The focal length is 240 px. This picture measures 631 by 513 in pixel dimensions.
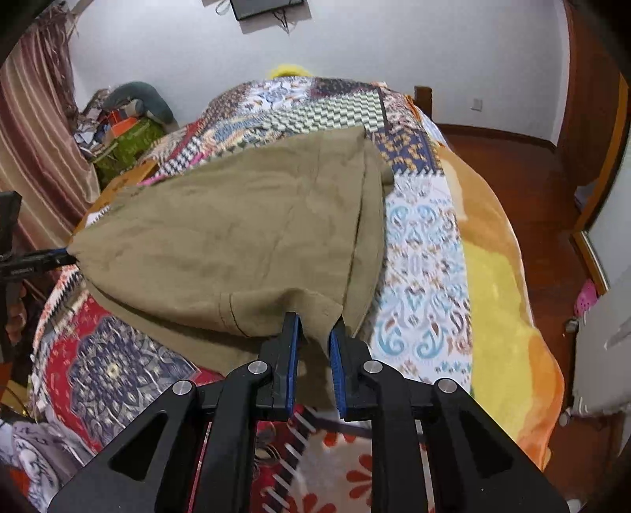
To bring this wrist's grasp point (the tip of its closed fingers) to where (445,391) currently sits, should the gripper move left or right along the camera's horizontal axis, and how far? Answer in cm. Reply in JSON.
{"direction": "right", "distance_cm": 4.2}

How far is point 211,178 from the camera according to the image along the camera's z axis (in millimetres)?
281

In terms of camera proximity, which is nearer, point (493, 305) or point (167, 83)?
point (493, 305)

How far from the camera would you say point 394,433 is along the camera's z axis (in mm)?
48

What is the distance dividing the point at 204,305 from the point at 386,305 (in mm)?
127

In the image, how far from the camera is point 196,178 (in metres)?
0.278

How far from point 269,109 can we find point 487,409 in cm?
72.2

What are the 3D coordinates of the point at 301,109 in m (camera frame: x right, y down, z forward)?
(-0.015, -0.370, 0.505)

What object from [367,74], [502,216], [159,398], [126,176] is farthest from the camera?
[367,74]

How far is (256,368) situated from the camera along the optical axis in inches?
2.95

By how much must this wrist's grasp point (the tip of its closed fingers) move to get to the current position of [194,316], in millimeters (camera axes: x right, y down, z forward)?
(-70, -4, 5)

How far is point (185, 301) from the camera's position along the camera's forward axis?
142 mm

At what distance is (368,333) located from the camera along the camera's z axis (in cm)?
16.3

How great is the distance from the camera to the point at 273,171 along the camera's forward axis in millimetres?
291

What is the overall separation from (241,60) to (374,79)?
0.839 m

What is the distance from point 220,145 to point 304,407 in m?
0.498

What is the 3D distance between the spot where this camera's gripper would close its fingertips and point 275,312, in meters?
0.021

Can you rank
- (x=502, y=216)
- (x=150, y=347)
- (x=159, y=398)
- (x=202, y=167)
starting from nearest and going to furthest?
(x=159, y=398), (x=150, y=347), (x=502, y=216), (x=202, y=167)

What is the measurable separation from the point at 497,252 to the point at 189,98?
6.165 feet

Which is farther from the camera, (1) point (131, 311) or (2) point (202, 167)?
(2) point (202, 167)

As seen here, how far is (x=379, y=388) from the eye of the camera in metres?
0.066

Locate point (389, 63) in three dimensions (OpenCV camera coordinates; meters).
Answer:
(0.488, -1.200, 1.040)

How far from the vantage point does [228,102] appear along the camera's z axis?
2.006ft

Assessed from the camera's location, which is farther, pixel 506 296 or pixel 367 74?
pixel 367 74

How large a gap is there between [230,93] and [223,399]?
86.7 centimetres

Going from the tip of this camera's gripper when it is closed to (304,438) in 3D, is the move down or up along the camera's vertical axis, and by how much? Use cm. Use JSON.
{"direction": "down", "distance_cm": 6.3}

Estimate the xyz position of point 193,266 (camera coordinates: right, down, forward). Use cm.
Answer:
(-8.5, 0.3, 16.7)
